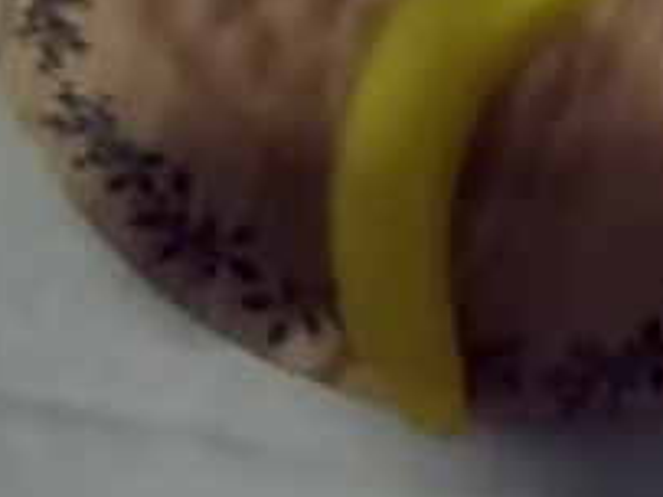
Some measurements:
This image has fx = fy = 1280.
Q1. how far apart the surface at <566, 269> and the surface at <658, 259>
A1. Best guess: 0.9 inches.

Q2. how far apart the surface at <181, 384> and the surface at <109, 135>
A2. Best guess: 2.9 inches.

Q3. how far apart the surface at <302, 44> and the surface at <256, 322>
A3. Best guess: 3.0 inches.

Q4. Range to the surface at <658, 259>?
A4. It's roughly 12.5 inches from the lens.

Q5. Guess how far the surface at <302, 44> is from the lens.
A5. Around 13.3 inches.

